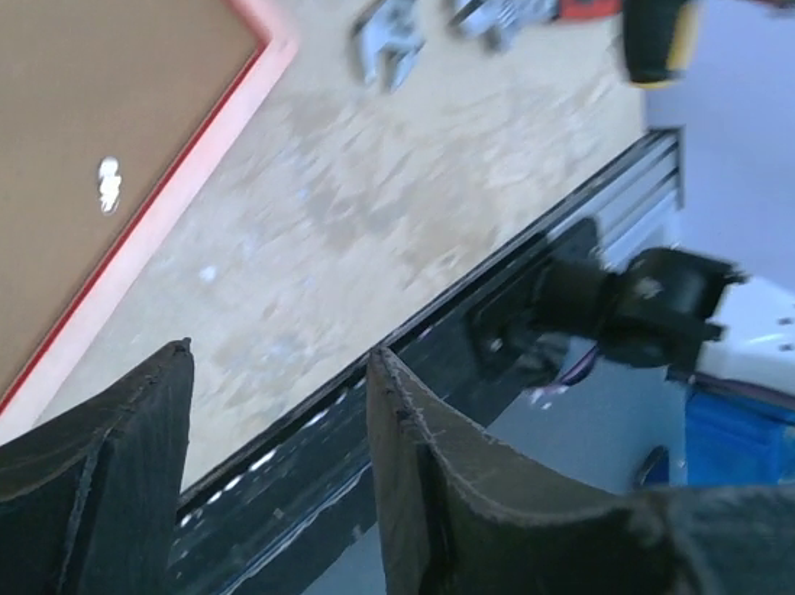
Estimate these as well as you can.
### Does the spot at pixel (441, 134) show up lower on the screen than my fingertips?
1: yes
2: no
2

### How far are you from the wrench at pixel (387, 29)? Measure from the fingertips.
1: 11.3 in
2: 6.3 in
1

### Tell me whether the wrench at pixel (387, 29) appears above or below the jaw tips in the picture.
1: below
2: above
2

